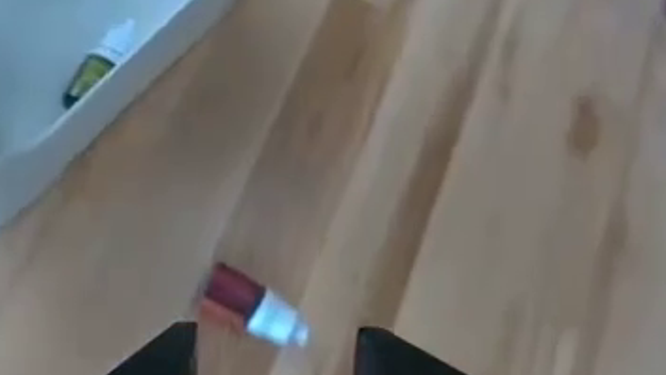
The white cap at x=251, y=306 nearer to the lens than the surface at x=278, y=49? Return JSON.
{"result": true}
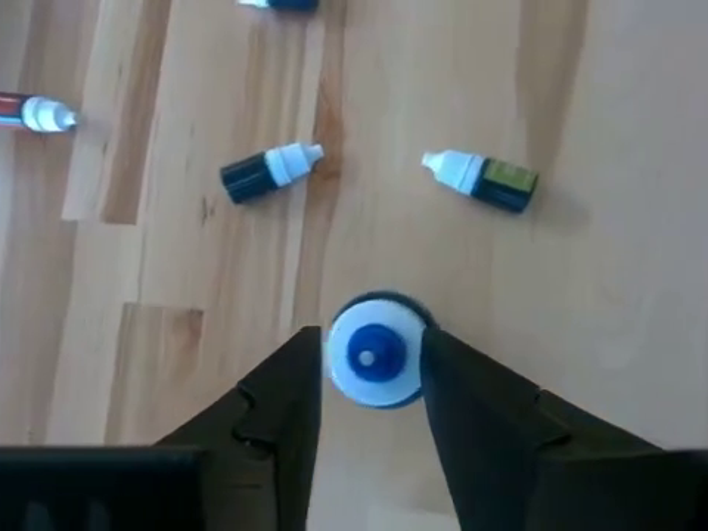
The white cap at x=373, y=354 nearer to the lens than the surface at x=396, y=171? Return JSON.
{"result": true}
